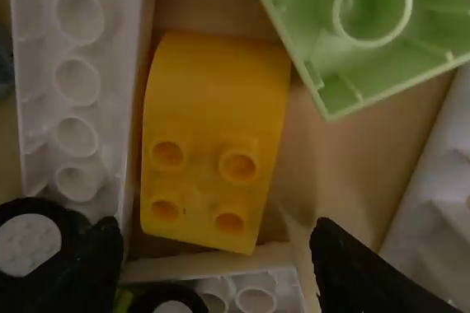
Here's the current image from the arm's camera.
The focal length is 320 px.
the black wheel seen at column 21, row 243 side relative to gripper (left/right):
left
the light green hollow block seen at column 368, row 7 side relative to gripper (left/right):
right
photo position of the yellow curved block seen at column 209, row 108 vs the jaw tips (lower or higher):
higher
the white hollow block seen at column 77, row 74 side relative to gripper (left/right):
left
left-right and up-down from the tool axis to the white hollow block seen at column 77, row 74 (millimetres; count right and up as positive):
(-35, 47)
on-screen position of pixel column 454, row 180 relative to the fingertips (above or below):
above
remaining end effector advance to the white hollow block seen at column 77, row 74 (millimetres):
8
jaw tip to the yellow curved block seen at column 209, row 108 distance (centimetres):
4
